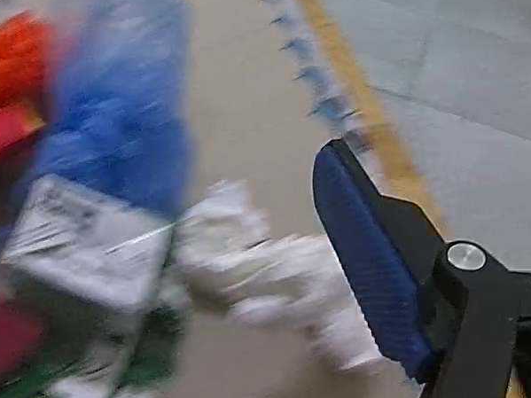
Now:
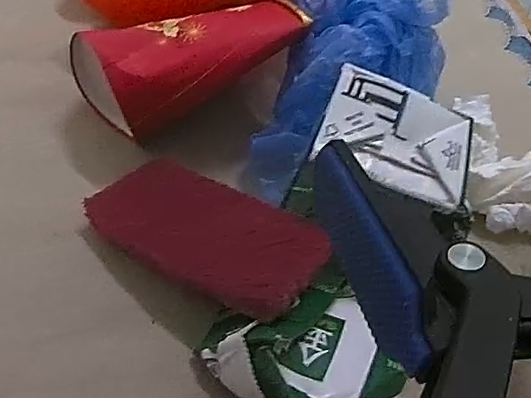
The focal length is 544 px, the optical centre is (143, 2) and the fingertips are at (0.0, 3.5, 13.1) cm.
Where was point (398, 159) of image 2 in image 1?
[80, 267]
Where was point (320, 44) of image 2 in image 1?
[44, 149]
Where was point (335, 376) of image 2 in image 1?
out of view
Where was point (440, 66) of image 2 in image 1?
[188, 156]
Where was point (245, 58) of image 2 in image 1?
out of view
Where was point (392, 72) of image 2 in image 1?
[110, 175]
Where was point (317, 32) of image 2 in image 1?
[46, 137]
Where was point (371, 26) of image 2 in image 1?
[93, 130]
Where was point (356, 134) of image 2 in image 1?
[40, 243]
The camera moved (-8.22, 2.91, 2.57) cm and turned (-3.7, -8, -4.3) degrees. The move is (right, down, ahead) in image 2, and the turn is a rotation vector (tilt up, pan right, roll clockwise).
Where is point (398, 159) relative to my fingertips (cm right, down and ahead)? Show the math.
Same point in image 1: (80, 267)
Lens distortion: too large to triangulate
Depth by eye ≈ 15.3 cm
Right of the camera ≈ 8.0 cm
Down from the camera ≈ 5.0 cm
From the fingertips = (right, down, depth) − fingertips = (8.0, 5.0, 15.3) − (0.0, 3.5, 13.1) = (8.0, 1.5, 2.2) cm
Between the fingers? no
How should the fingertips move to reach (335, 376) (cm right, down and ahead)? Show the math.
Same point in image 1: out of view, so can't triangulate
Depth by eye ≈ 13.0 cm
Right of the camera ≈ 5.9 cm
Down from the camera ≈ 11.5 cm
From the fingertips = (right, down, depth) − fingertips = (5.9, 11.5, 13.0) − (0.0, 3.5, 13.1) = (5.9, 8.0, -0.1) cm
Between the fingers? no
